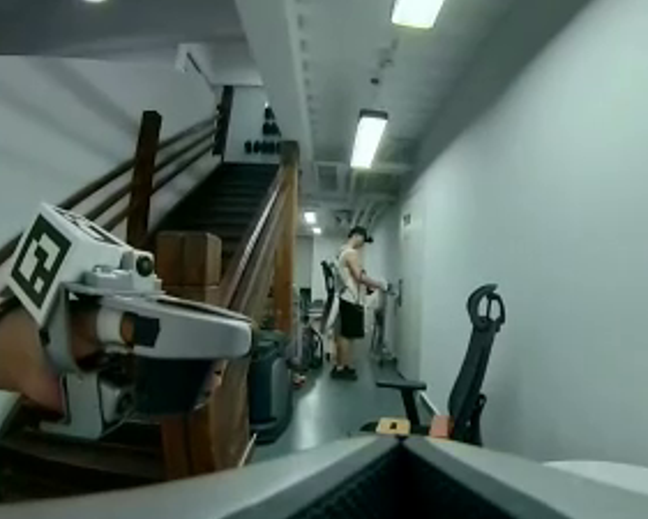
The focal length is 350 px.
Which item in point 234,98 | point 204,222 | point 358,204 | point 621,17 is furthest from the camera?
point 234,98

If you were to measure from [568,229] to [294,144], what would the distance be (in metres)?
2.685

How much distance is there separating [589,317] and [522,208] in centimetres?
65.0

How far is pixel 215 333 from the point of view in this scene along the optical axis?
0.239 meters

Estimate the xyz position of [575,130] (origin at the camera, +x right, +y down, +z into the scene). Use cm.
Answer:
(89.3, -49.1, 101.5)

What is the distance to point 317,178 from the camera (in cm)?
447.3

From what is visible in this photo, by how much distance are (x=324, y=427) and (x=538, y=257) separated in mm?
2102

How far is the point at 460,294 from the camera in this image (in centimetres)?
217.3

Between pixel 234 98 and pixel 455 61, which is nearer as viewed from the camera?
pixel 455 61

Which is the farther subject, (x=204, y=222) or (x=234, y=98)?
(x=234, y=98)

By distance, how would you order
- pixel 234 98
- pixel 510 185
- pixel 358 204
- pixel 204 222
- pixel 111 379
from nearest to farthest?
pixel 111 379 → pixel 510 185 → pixel 204 222 → pixel 358 204 → pixel 234 98

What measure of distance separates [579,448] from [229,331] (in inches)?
49.95

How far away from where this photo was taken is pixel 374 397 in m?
3.213

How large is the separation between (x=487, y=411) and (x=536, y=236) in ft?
3.332

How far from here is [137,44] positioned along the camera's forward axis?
563.5 cm

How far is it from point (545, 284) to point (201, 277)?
1.257 meters

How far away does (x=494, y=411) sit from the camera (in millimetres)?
1572

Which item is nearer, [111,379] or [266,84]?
[111,379]

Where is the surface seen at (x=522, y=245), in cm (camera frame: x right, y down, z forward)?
(89.1, -6.9, 140.3)

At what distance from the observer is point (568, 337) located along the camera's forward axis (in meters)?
1.028

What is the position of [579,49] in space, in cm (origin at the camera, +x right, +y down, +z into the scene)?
(90.3, -80.5, 95.3)

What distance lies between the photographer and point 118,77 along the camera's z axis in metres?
2.908

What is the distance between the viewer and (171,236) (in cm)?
105.4
